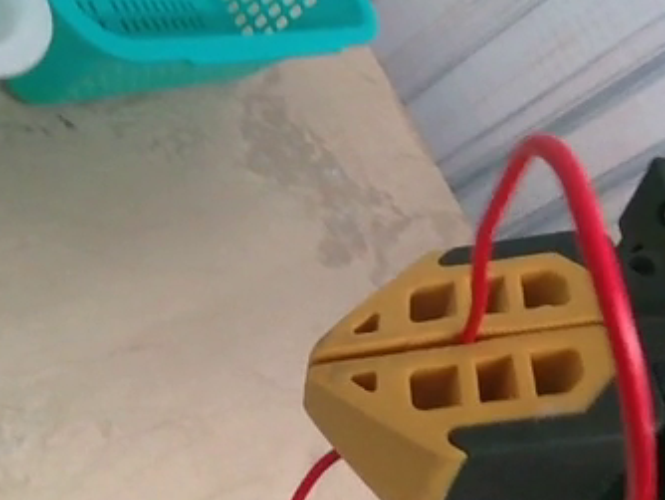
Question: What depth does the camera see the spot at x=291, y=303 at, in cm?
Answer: ~52.7 cm

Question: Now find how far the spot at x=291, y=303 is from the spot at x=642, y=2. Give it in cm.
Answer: ~41.8 cm

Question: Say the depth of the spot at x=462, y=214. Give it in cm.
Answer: ~73.6 cm

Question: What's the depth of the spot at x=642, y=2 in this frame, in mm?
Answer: ~673 mm

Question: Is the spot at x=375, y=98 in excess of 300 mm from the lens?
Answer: yes

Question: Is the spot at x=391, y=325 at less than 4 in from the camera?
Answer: no

